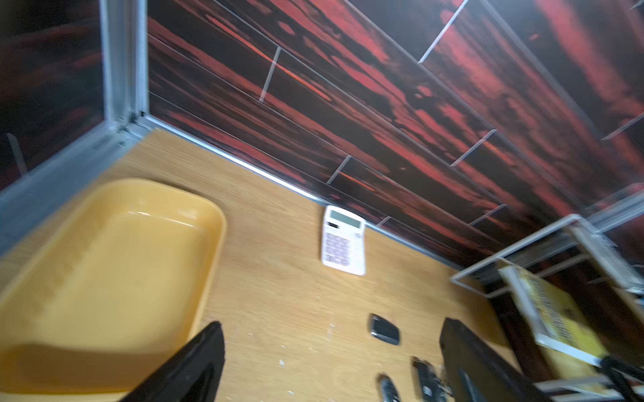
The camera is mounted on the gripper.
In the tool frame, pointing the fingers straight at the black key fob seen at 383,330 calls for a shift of 11.1 cm right and 34.4 cm down.
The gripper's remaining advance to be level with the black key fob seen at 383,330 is 24.5 cm.
